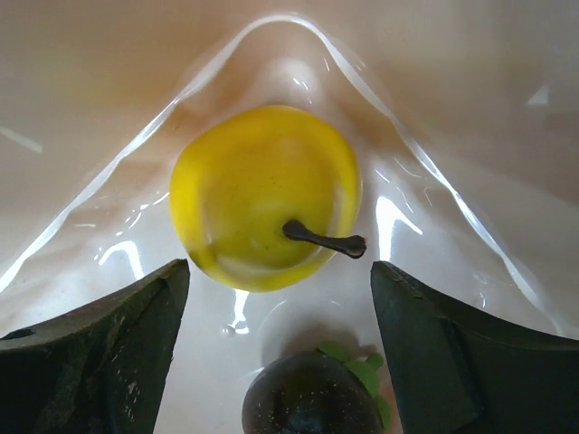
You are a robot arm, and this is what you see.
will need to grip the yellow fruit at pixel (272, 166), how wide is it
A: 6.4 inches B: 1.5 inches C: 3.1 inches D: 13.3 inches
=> C
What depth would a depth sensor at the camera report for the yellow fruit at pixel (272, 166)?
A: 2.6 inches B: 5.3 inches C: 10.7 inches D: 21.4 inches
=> B
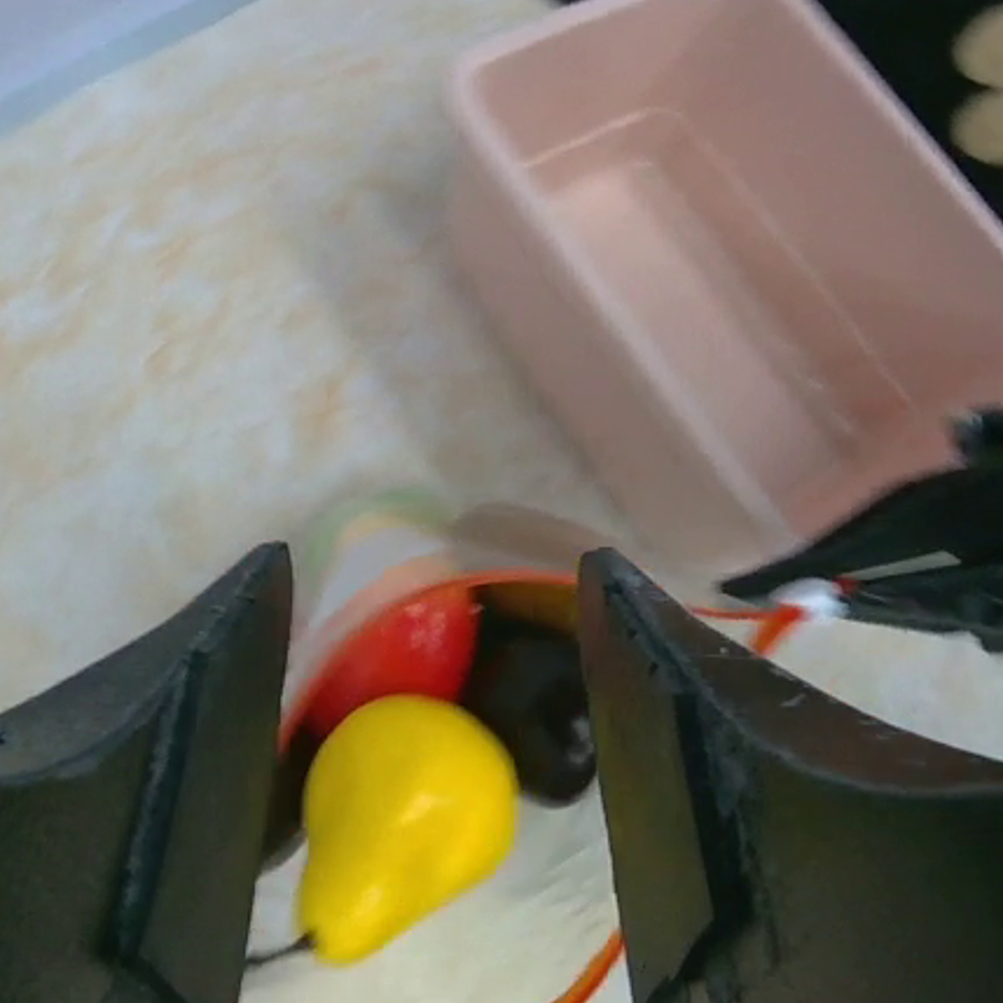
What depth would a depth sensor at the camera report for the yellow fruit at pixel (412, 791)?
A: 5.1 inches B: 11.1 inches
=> B
